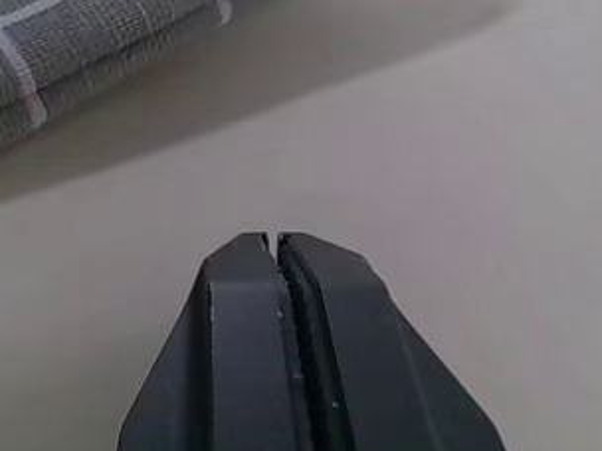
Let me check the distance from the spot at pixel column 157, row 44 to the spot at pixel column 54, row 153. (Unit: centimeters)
2.6
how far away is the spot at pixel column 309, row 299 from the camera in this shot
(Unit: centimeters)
7.6
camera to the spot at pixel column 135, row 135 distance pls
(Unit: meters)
0.138
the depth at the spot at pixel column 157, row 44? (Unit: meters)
0.130
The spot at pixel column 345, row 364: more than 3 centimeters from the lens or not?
Yes.
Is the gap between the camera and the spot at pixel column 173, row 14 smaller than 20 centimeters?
Yes.
